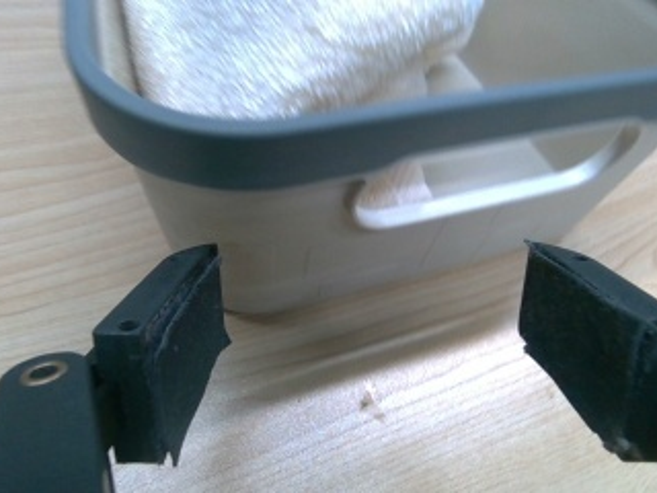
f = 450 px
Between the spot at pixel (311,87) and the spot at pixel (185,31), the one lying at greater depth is the spot at pixel (185,31).
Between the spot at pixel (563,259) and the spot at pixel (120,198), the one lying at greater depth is the spot at pixel (120,198).
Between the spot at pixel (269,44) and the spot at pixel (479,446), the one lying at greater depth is the spot at pixel (479,446).
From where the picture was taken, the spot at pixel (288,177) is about 90 mm away.
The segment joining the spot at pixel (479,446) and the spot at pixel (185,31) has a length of 151 mm.
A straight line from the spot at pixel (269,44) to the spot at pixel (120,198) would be 113 mm long.
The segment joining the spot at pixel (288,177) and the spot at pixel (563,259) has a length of 57 mm.
